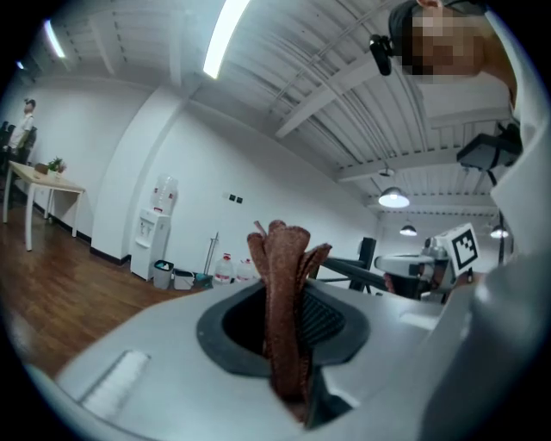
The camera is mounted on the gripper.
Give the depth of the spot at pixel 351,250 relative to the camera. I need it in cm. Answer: 316.0 centimetres.
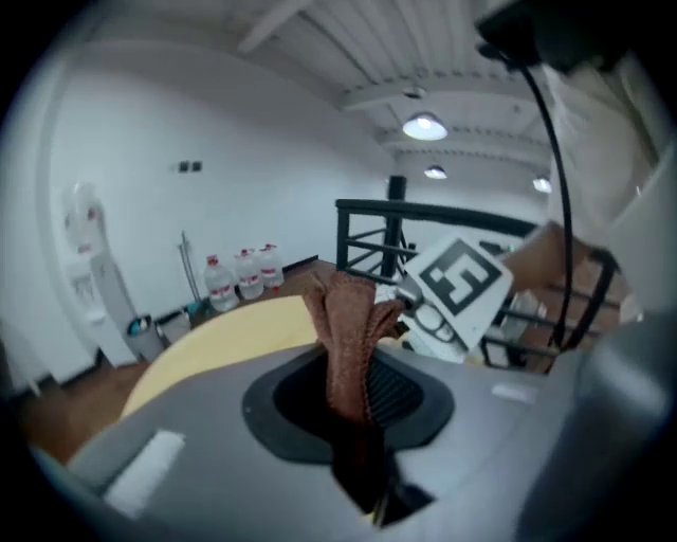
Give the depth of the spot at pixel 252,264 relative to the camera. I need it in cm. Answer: 148.5 centimetres.
